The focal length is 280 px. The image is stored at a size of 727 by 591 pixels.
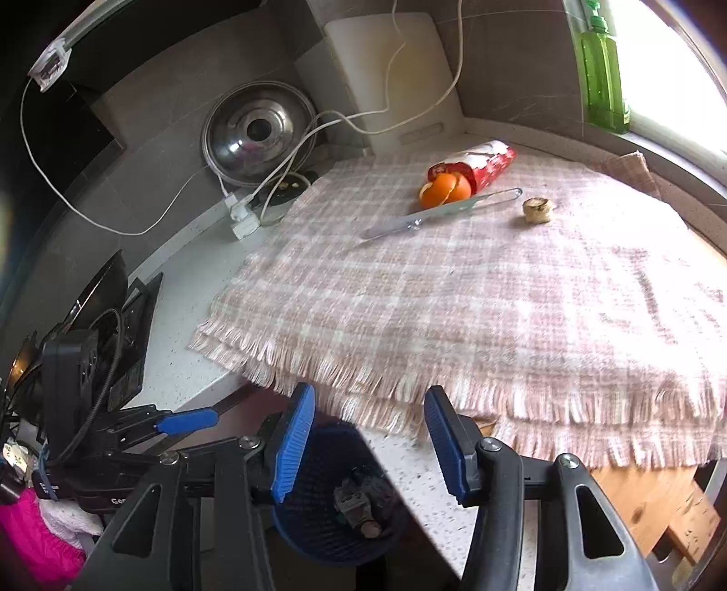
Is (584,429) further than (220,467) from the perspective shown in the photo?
Yes

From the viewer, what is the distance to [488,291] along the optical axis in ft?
0.73

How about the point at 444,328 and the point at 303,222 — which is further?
the point at 303,222

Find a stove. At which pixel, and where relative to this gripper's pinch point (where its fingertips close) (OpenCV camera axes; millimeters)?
(138, 322), offset (-466, -21, 302)

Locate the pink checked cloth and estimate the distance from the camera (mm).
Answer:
(454, 296), 233 mm

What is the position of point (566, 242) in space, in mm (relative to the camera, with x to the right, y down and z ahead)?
(207, -75, 229)

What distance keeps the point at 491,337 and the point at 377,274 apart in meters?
0.14

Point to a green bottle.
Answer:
(602, 68)

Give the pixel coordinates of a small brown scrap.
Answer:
(537,210)

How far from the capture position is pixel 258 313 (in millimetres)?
316

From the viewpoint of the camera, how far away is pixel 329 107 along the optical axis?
1.773 feet

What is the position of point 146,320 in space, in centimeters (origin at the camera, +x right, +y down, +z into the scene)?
(-44.3, 1.2, 43.7)

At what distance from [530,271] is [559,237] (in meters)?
0.07

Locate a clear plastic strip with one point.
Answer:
(440, 212)

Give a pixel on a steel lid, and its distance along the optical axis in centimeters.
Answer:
(256,132), 54.4 centimeters

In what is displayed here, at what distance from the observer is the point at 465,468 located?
0.07 meters

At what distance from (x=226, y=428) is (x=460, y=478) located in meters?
0.39

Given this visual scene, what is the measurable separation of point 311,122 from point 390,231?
51.2 centimetres

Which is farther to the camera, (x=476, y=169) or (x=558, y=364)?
(x=476, y=169)

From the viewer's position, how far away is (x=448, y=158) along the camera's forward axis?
340 millimetres

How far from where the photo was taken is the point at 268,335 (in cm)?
29.2

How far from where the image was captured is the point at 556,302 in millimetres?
191

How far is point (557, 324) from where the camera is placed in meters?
0.18
